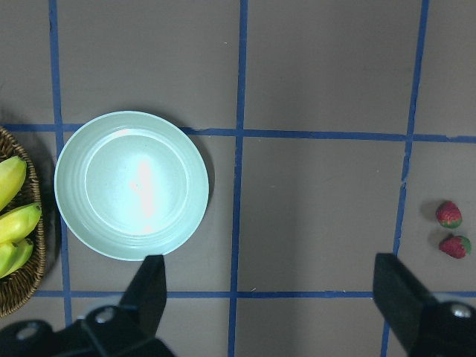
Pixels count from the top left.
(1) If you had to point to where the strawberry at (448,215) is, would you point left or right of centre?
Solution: Right.
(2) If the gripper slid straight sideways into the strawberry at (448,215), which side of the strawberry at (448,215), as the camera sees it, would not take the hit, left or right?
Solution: Right.
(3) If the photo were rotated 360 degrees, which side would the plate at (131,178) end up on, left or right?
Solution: Left.
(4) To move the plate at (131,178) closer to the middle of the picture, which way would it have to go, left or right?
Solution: Right.
